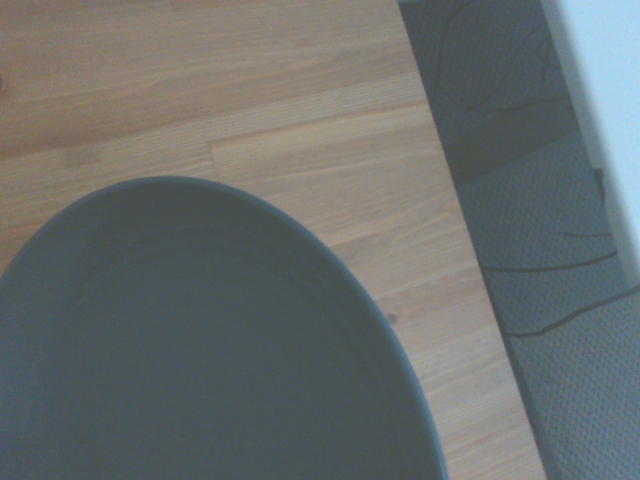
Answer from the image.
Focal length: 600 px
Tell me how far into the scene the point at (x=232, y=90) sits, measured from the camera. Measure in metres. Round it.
In this image, the depth of the point at (x=232, y=90) is roughly 0.44 metres.
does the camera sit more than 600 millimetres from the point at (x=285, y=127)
no
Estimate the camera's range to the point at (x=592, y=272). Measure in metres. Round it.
The point at (x=592, y=272) lies at roughly 1.48 metres from the camera.
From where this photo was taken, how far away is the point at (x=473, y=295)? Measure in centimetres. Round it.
Looking through the camera, the point at (x=473, y=295) is about 48 centimetres away.
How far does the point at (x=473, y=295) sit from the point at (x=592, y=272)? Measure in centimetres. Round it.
The distance from the point at (x=592, y=272) to the point at (x=473, y=295) is 114 centimetres.
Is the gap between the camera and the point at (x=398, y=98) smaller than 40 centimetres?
no
